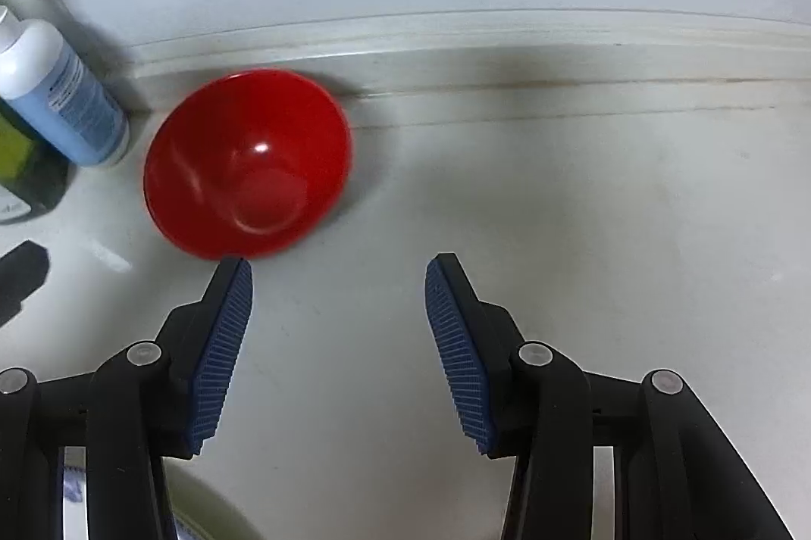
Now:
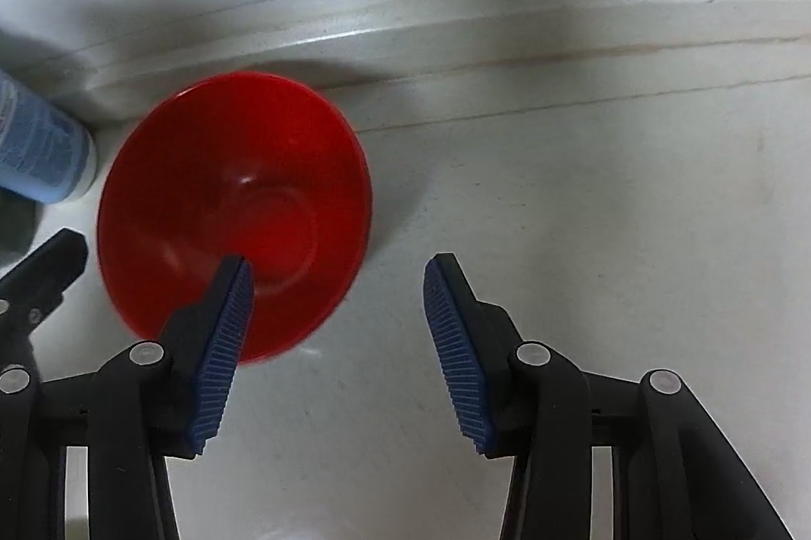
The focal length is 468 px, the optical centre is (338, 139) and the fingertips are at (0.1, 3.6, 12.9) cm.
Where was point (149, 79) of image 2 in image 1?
[186, 75]
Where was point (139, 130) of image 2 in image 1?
[186, 103]
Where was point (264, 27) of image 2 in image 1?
[279, 44]
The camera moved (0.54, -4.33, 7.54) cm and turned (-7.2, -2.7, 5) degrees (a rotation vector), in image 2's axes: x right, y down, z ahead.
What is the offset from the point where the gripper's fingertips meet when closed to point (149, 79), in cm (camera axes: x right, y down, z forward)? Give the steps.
Match in image 1: (186, 75)
Lens distortion: small
Without the rotation = (186, 75) rotated by (7.2, 2.7, -5) degrees = (199, 28)
Disparity in y = 28 - 79 = -51 px
Pixels from centre = 28 - 139 = -111 px
Depth = (focal length · move down - pixels from centre · move ahead) / disparity = (468 · (-4.33) - (-111) · 7.54) / (-51) = (-2026.44 - (-836.94)) / (-51) = -1189.5 / (-51) = 23.3 cm
Right of the camera ≈ -10.0 cm
Down from the camera ≈ -3.1 cm
Offset = (right, down, depth) - fingertips = (-10.0, -3.1, 23.3) - (0.1, 3.6, 12.9) = (-10.1, -6.7, 10.4) cm
Would the fingertips close on that exact spot? no
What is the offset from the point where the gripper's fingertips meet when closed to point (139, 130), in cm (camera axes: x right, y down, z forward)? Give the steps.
Match in image 1: (186, 103)
Lens distortion: small
Without the rotation = (186, 103) rotated by (7.2, 2.7, -5) degrees = (203, 57)
Disparity in y = 57 - 130 = -73 px
Pixels from centre = 57 - 139 = -82 px
Depth = (focal length · move down - pixels from centre · move ahead) / disparity = (468 · (-4.33) - (-82) · 7.54) / (-73) = (-2026.44 - (-618.28)) / (-73) = -1408.16 / (-73) = 19.3 cm
Right of the camera ≈ -8.8 cm
Down from the camera ≈ -0.4 cm
Offset = (right, down, depth) - fingertips = (-8.8, -0.4, 19.3) - (0.1, 3.6, 12.9) = (-8.9, -4.0, 6.4) cm
Would the fingertips close on that exact spot? no
